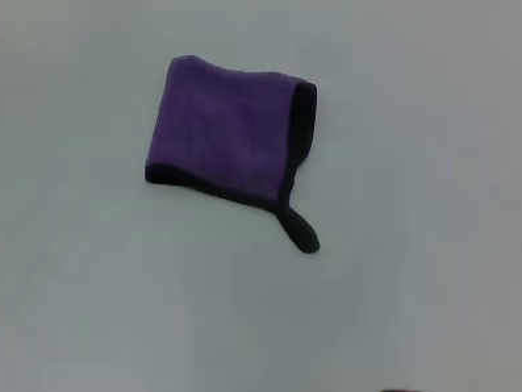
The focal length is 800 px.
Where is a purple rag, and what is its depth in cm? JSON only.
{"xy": [226, 132], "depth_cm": 58.6}
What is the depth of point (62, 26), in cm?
67.0
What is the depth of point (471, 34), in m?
0.672
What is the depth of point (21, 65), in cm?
64.6
